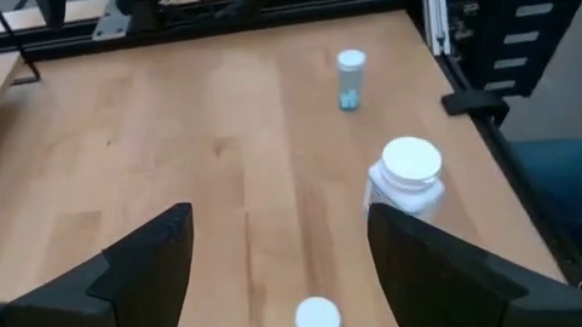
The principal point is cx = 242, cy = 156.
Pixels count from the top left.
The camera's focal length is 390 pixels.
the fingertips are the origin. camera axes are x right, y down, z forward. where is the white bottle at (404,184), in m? [0.100, 0.000, 0.156]
